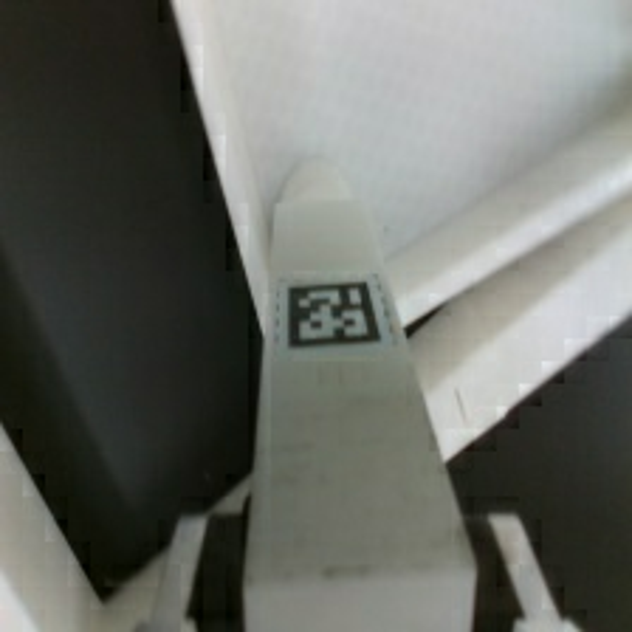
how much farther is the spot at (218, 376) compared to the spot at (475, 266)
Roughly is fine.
Close to 31 mm.
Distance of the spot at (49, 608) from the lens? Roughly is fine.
Somewhere near 206 mm.
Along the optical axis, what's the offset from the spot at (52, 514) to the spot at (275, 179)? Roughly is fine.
-36 mm.
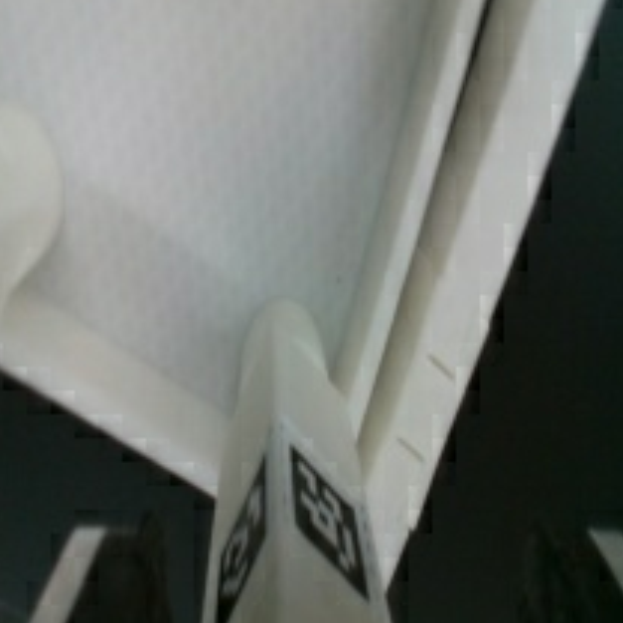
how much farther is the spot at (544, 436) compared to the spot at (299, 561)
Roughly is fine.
Close to 118 mm.
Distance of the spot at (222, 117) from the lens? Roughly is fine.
Somewhere near 169 mm.
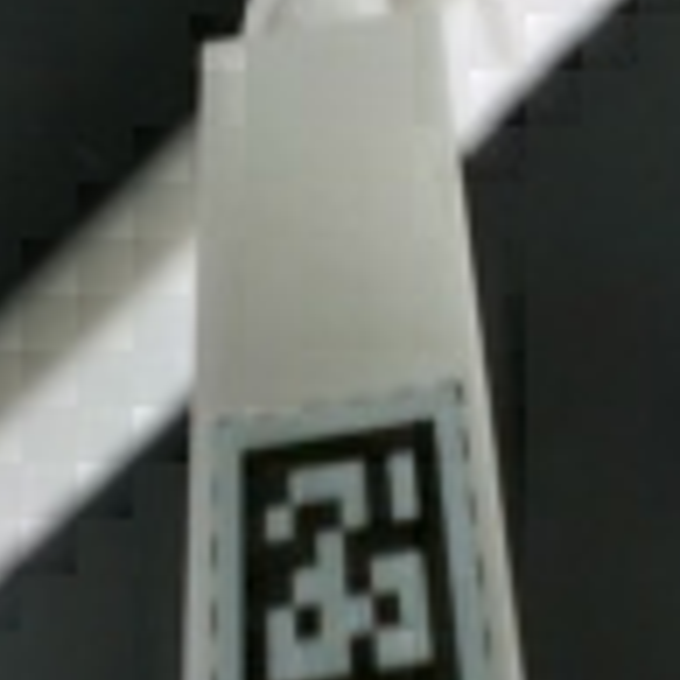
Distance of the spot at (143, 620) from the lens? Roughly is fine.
Somewhere near 320 mm.
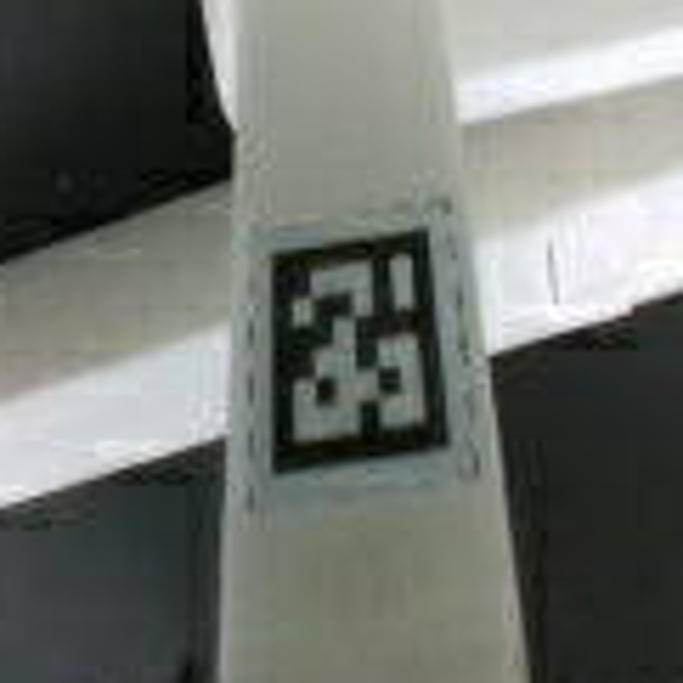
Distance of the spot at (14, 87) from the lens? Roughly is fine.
Somewhere near 213 mm.
